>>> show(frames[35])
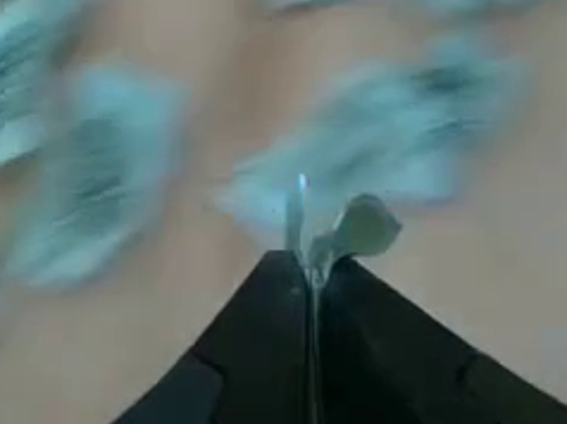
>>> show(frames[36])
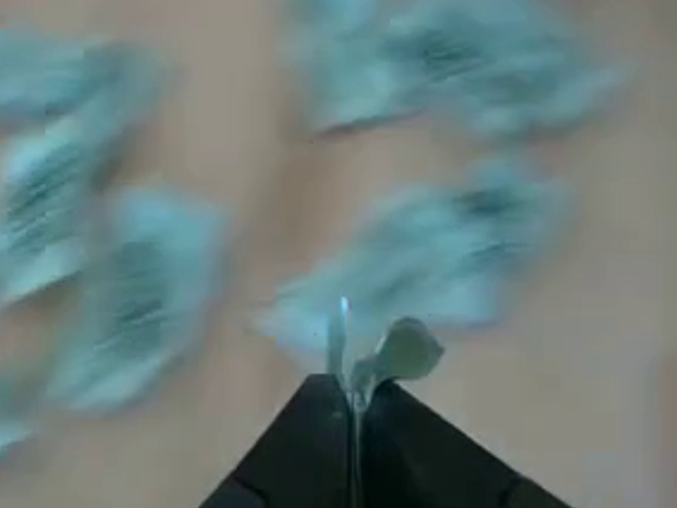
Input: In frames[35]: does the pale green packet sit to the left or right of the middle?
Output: left
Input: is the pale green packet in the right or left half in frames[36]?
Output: left
